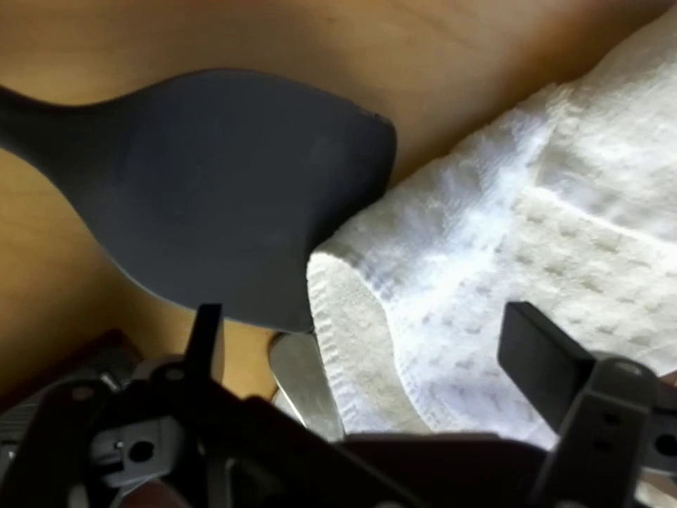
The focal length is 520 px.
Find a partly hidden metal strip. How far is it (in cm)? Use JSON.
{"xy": [305, 373], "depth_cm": 22.3}
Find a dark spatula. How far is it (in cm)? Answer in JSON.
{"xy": [228, 190], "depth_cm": 16.9}
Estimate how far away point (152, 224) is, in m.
0.158
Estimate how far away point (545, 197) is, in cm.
21.9
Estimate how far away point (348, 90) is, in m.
0.196
